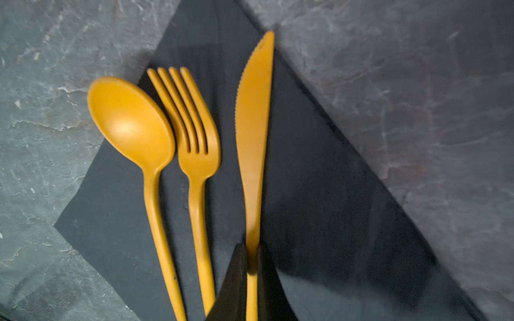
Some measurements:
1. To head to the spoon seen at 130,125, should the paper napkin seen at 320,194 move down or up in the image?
Up.
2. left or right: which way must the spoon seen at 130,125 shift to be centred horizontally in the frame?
Right.
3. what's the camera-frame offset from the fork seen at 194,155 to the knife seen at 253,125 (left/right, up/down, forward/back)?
Right 28 mm, up 12 mm, back 11 mm.
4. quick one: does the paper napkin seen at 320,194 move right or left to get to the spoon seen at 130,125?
Left.
